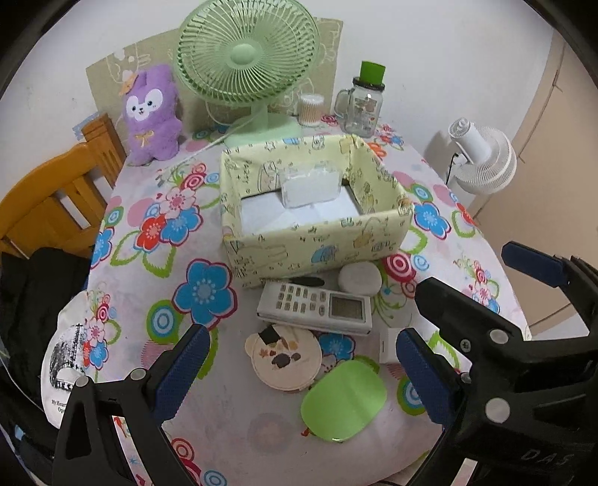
max dimension of the remote at column 299, row 306	0.12 m.
the yellow-green fabric box at column 250, row 169 compared to the remote at column 299, row 306, nearer	The remote.
the purple plush at column 150, row 102 range from camera	0.30 m.
